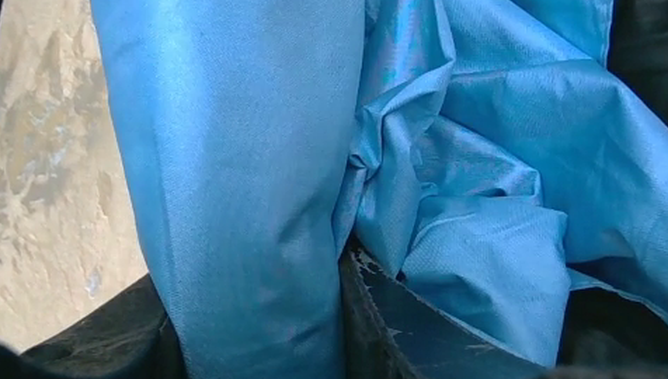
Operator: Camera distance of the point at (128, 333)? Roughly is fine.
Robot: 0.09 meters
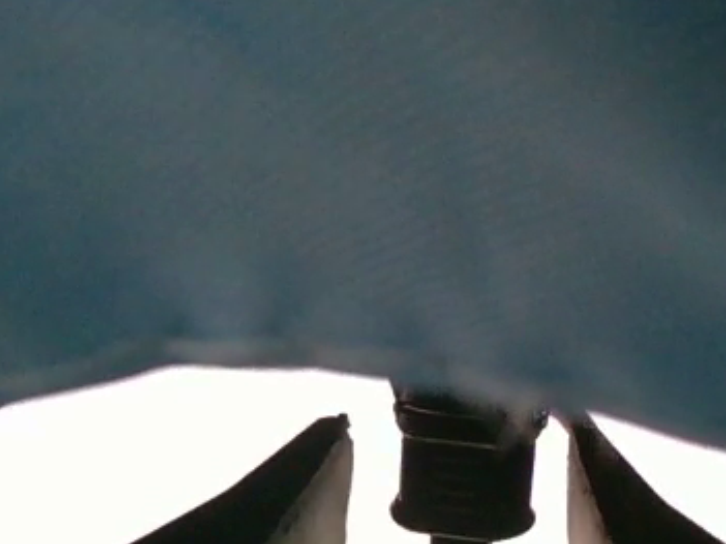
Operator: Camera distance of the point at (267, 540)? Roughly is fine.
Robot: 0.09 meters
